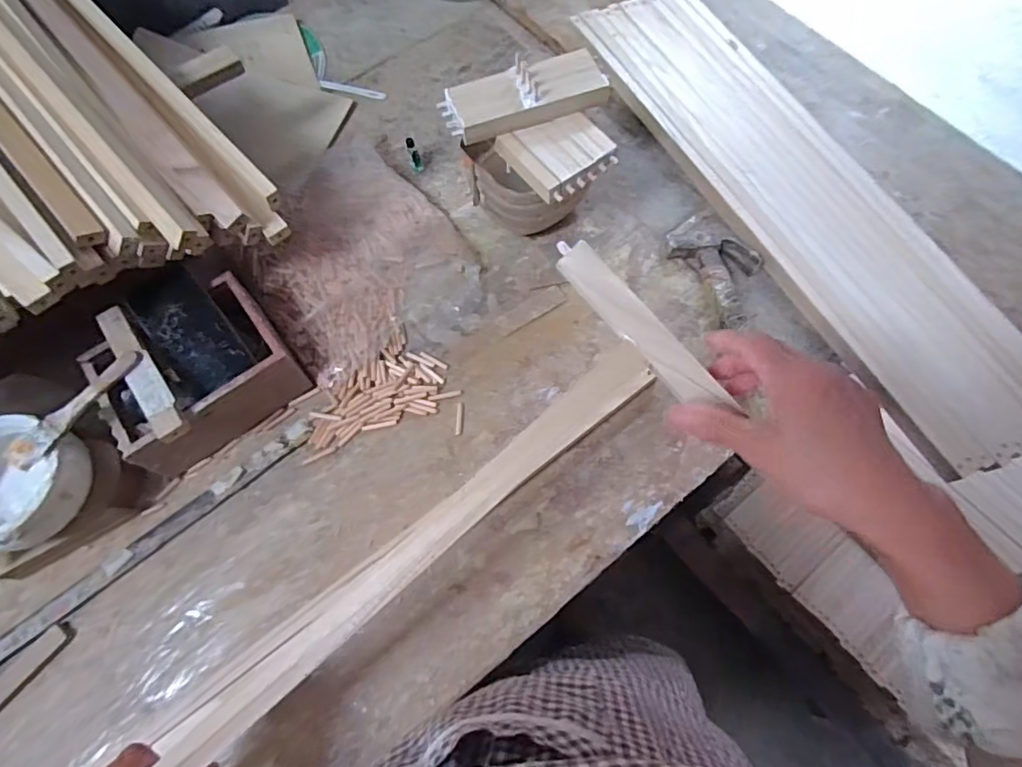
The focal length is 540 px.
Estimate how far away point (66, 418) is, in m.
0.53
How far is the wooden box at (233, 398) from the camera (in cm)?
60.6
